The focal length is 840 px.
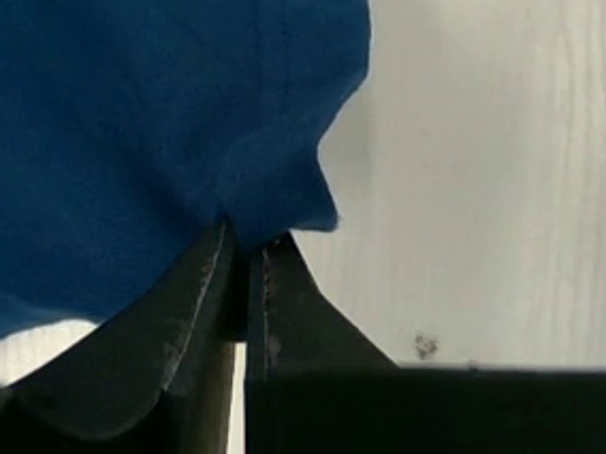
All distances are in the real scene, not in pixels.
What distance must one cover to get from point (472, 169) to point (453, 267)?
29 mm

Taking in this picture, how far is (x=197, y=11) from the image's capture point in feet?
0.69

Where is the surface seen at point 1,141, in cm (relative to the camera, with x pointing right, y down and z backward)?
(-8.5, -2.4, -23.2)

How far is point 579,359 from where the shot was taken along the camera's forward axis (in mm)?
252

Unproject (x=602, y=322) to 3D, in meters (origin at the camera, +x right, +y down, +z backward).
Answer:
(0.087, 0.028, -0.249)

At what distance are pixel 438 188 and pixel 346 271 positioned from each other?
3.6cm

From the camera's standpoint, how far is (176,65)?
0.706 ft

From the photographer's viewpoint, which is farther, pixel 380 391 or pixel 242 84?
pixel 242 84

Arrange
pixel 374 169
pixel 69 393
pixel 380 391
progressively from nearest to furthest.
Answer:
1. pixel 380 391
2. pixel 69 393
3. pixel 374 169

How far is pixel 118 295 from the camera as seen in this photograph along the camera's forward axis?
9.24 inches

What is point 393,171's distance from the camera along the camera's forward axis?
0.24 metres

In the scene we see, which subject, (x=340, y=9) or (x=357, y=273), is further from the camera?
(x=357, y=273)

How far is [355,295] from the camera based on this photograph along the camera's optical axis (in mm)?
248

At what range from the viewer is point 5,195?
236 millimetres

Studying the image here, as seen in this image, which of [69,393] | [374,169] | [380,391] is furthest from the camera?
[374,169]

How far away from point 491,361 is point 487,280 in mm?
25

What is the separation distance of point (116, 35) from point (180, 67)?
0.065 ft

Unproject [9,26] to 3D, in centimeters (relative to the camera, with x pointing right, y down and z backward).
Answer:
(-8.1, -5.5, -22.3)

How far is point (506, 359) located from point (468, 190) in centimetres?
5.3

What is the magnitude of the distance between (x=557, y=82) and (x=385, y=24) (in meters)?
0.05

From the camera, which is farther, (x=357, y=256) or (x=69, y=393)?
(x=357, y=256)

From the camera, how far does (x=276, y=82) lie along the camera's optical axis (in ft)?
0.70

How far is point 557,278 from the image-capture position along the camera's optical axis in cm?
24.6
